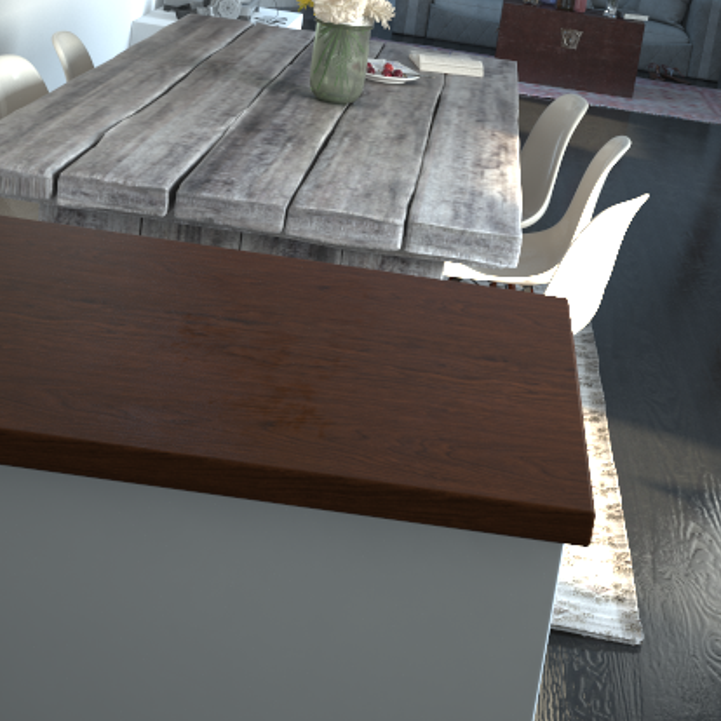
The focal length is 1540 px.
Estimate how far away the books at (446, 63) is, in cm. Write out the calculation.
Edge pixels: (411, 60), (483, 67)
Real size ≈ 23.4 cm
Size in pixels = √((483 − 411)² + (67 − 60)²) = 72 px
Distance from the camera = focal length × real size ÷ size in pixels = 1540 × 23.4 ÷ 72 = 500.5 cm
